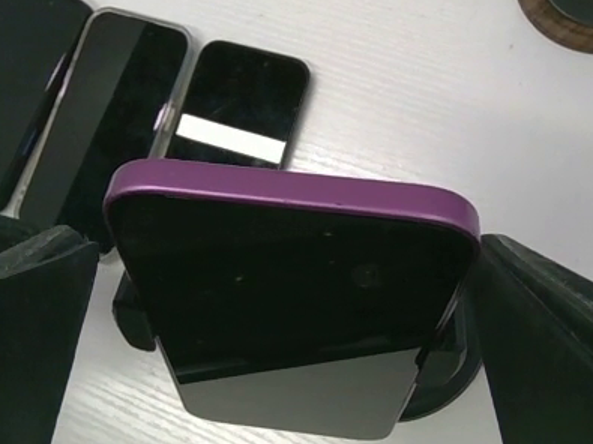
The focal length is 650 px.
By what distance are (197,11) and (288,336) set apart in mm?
294

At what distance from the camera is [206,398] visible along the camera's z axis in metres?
0.20

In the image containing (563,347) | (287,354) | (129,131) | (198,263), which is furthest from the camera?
(129,131)

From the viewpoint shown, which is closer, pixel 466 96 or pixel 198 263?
pixel 198 263

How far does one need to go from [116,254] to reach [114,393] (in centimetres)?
8.0

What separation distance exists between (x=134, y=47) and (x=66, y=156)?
79 millimetres

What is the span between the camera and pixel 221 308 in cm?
15.1

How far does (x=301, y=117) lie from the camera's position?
1.243 ft

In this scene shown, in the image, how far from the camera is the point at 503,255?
12.9 cm

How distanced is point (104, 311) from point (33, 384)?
0.28m

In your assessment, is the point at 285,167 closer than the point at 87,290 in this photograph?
No

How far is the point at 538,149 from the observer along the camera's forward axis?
0.35 meters

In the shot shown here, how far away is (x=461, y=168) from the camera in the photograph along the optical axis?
360mm

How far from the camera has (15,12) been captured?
410 mm

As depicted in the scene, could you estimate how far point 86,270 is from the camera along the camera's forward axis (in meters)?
0.15

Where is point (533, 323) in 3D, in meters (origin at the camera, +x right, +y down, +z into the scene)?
(0.040, 0.017, 0.113)

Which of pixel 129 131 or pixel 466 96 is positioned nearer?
pixel 466 96

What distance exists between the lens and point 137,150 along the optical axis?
1.267 feet

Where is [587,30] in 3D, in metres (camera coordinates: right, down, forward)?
(0.159, -0.105, 0.347)

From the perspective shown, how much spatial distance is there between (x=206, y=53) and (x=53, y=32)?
10.5 cm

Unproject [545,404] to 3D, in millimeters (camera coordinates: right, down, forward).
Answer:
(41, 30, 109)

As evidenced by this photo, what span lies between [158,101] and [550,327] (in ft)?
1.05

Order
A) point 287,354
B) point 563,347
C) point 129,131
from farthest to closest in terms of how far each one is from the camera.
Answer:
point 129,131 > point 287,354 > point 563,347
